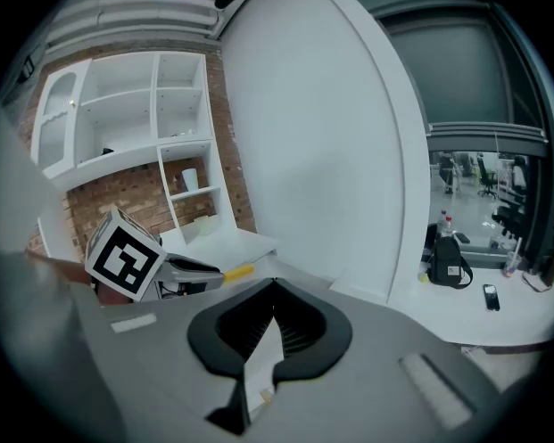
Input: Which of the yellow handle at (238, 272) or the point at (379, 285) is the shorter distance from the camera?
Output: the yellow handle at (238, 272)
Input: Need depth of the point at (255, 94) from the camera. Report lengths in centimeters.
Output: 68.8 centimeters
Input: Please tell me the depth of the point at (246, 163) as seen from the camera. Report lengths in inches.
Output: 39.8 inches
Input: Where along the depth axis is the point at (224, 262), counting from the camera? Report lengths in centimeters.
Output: 42.4 centimeters
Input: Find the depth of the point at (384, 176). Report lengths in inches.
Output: 16.5 inches
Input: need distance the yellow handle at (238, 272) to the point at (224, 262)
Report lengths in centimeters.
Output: 20.2 centimeters
